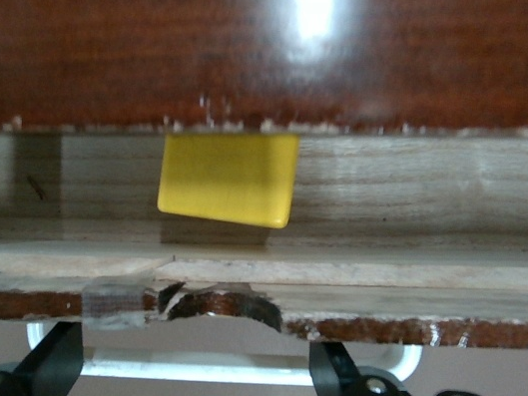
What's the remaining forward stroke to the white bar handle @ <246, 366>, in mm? 35
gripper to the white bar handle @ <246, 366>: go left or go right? right
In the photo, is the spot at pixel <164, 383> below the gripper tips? yes
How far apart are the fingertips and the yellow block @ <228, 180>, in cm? 7.0
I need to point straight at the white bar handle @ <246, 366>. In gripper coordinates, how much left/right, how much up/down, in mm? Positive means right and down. 24, 32
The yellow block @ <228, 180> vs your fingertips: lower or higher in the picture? higher
